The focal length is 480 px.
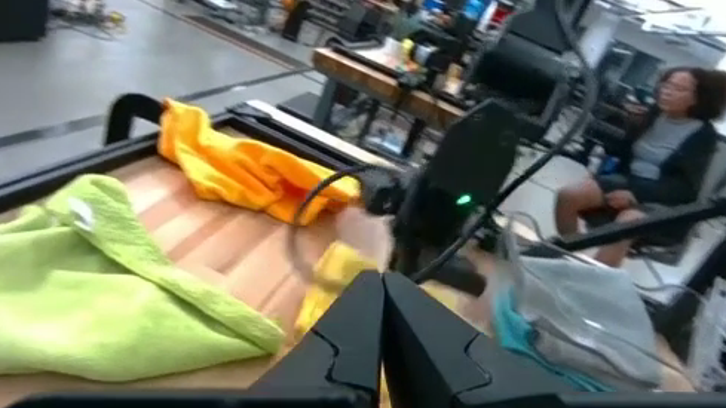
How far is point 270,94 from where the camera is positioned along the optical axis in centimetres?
373.4

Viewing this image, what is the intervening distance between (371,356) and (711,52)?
514.6 centimetres

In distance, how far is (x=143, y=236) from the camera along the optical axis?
1.305 feet

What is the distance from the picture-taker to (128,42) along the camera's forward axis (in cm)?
354.8

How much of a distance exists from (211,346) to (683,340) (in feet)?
2.08

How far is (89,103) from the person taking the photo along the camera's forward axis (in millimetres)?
2483

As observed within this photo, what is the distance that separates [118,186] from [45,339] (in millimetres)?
181

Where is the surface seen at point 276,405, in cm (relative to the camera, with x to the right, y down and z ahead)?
(-0.6, 1.5, 3.4)

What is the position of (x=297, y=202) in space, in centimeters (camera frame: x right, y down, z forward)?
(-7.9, -0.2, 57.6)

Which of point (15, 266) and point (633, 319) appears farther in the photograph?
point (633, 319)

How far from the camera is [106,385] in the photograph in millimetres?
297

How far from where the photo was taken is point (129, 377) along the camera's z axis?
297 mm

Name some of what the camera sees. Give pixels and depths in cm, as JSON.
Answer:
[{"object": "person", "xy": [662, 141], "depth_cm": 242.3}]

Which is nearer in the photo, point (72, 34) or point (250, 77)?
point (72, 34)

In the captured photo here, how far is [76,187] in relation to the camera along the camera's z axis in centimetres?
39.6

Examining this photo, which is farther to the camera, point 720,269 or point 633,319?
point 720,269

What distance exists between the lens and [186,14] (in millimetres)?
4892

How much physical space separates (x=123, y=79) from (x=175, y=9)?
2308 mm
